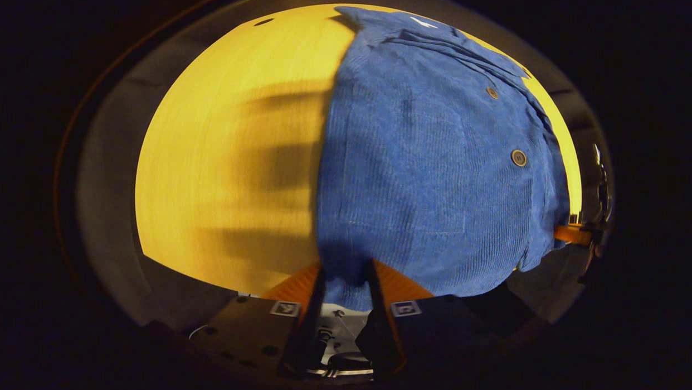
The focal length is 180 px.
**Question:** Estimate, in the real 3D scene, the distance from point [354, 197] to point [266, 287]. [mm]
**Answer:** Roughly 130 mm.

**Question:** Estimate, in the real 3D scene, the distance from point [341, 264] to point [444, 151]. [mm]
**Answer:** Roughly 140 mm.

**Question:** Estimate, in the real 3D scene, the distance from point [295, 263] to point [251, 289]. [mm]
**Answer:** Roughly 68 mm.

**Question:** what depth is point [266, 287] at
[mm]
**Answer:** Roughly 139 mm.

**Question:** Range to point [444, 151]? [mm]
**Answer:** Roughly 139 mm.

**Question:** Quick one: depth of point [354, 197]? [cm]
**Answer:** Roughly 12.6 cm.

